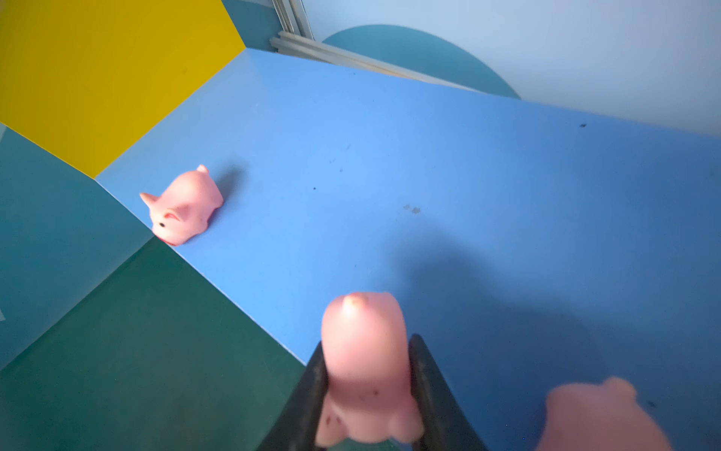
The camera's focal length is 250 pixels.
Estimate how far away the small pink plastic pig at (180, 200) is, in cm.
15.5
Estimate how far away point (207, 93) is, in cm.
26.0
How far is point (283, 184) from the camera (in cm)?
17.9
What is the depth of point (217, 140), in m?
0.218
